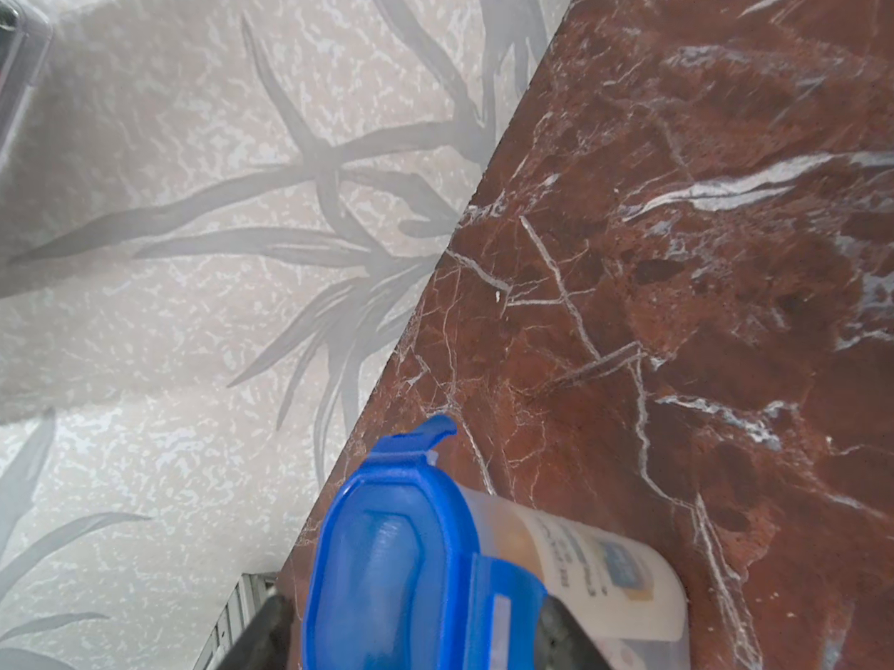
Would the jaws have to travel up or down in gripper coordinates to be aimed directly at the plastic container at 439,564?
down
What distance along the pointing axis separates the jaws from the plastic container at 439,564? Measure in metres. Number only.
0.034
